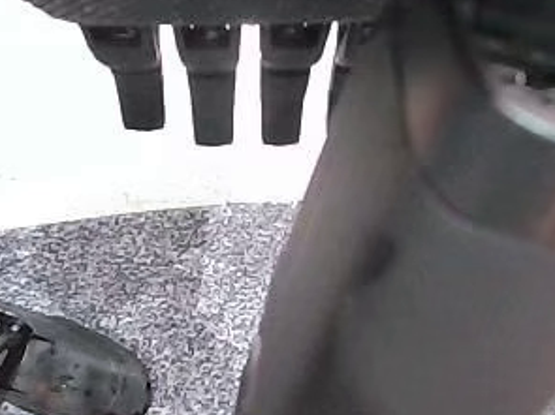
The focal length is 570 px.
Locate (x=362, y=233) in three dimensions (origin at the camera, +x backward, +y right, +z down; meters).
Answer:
(-0.061, 0.009, 0.003)

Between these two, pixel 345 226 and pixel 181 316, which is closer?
pixel 345 226

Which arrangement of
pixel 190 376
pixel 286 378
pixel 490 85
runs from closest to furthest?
pixel 490 85 → pixel 286 378 → pixel 190 376

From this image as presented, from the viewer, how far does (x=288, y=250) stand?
8.3 centimetres

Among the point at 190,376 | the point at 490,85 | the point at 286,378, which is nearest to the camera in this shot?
the point at 490,85

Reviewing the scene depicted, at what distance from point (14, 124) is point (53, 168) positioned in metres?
0.052

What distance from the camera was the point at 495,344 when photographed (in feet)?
0.208

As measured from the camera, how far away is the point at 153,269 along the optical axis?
492mm

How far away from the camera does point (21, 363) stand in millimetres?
415

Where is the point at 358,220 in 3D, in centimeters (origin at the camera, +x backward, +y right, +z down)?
(-6.2, 0.9, 0.1)

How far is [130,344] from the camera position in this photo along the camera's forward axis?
47.6 centimetres

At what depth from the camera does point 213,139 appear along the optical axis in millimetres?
192

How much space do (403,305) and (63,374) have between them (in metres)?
0.421

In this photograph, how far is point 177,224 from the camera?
19.91 inches

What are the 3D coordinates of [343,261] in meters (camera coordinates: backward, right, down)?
(-0.064, 0.007, 0.006)

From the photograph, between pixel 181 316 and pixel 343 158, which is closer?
pixel 343 158

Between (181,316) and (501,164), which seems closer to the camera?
(501,164)

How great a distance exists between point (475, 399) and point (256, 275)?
17.74 inches

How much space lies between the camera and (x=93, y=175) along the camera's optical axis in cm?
49.5

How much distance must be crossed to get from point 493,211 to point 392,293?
14 mm

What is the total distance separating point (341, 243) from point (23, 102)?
1.624 ft

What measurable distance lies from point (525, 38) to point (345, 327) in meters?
0.036

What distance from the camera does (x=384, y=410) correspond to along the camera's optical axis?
0.073 metres
